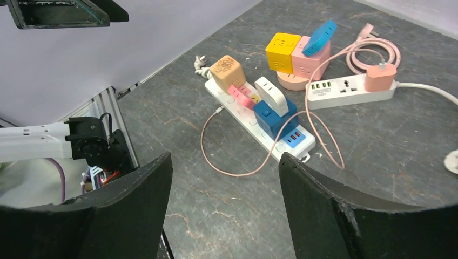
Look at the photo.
For the tan cube at x=226, y=70 to have a smaller x coordinate than the long white power strip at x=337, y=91, which way must the x-axis increase across the image: left or right?
Right
Scanning the image right to left, which of the long white power strip or the tan cube at x=226, y=70 would the arm reach last?
The tan cube
